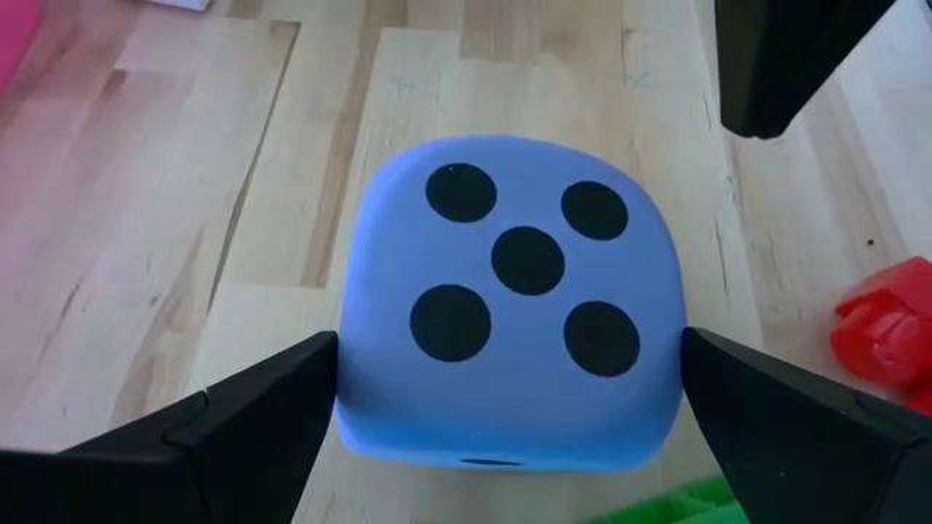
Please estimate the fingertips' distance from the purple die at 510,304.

1.3 centimetres

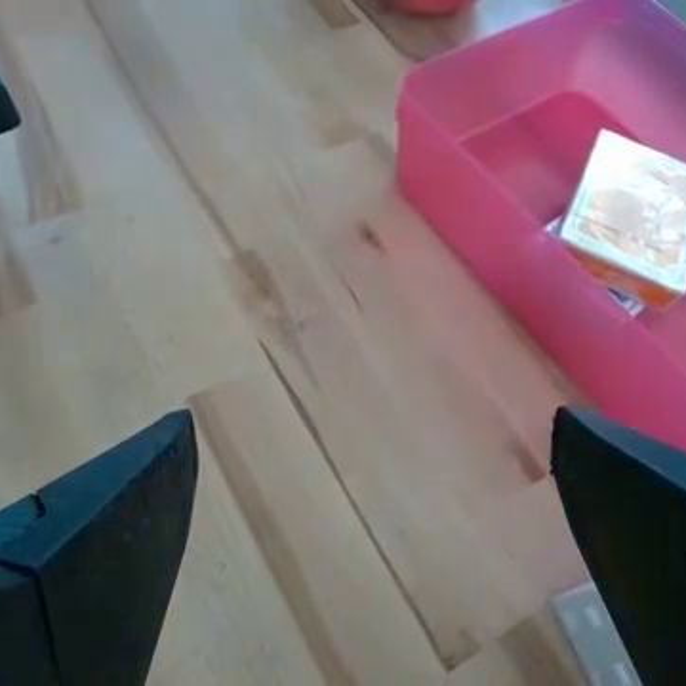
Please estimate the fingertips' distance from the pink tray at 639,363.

19.6 centimetres

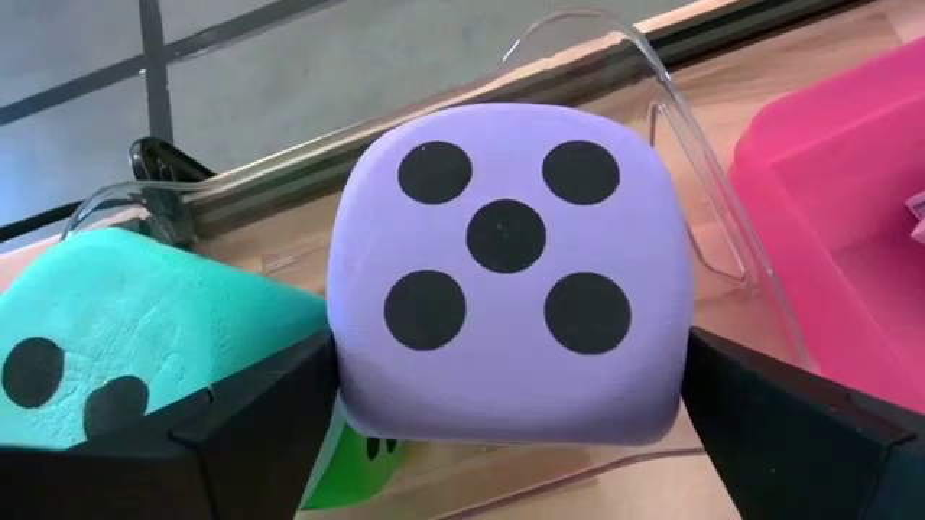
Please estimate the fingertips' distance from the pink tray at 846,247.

23.4 centimetres

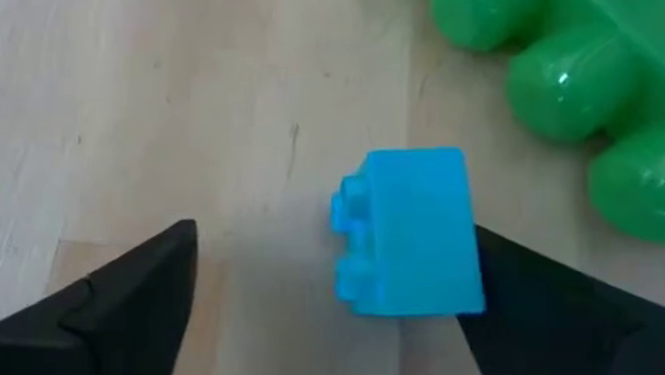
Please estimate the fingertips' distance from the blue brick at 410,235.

2.8 centimetres

